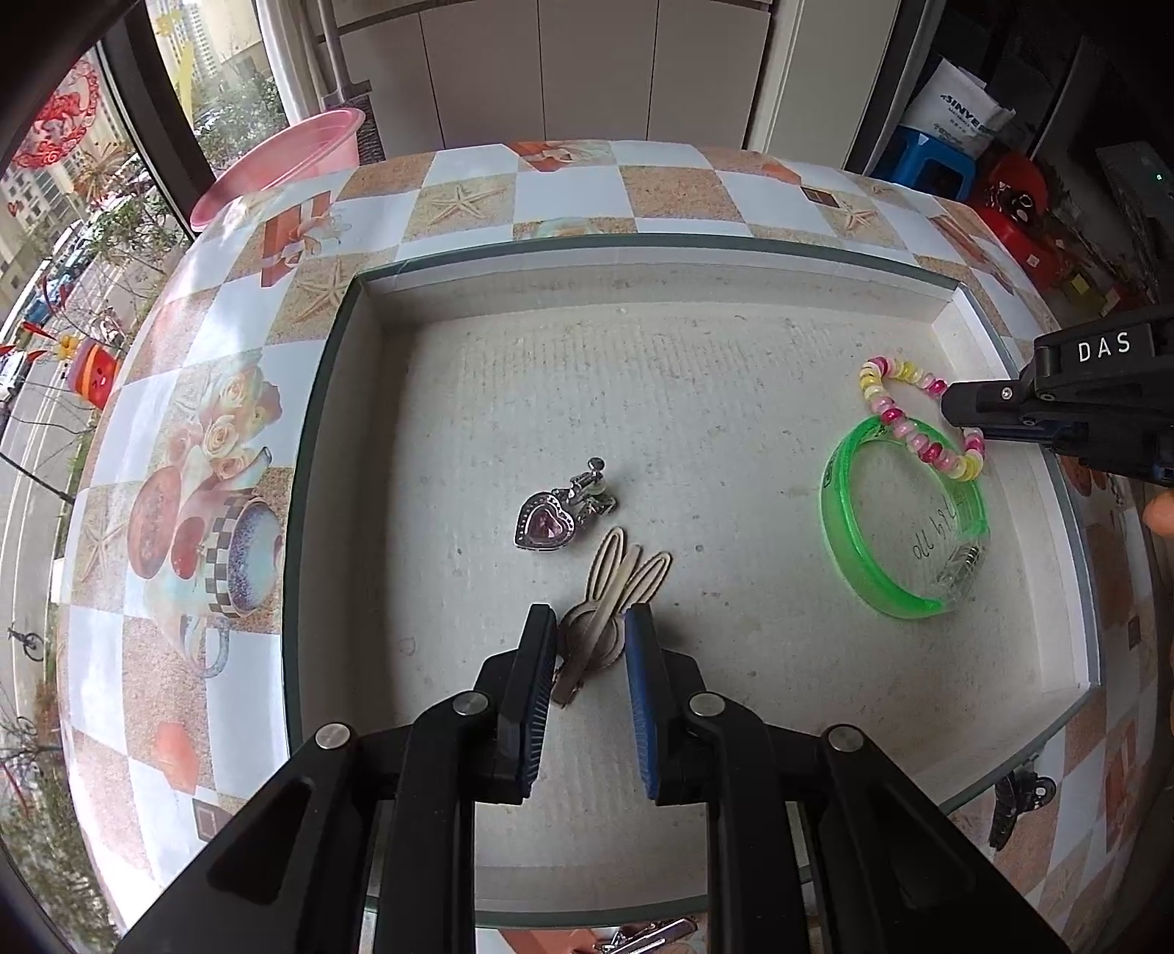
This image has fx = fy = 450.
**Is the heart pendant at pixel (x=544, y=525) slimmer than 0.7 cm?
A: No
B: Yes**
A

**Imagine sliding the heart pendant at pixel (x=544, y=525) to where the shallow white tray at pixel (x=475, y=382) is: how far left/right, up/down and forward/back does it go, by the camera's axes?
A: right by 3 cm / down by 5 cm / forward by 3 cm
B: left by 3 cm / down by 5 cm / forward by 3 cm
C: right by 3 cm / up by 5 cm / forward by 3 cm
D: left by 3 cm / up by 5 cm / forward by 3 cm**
D

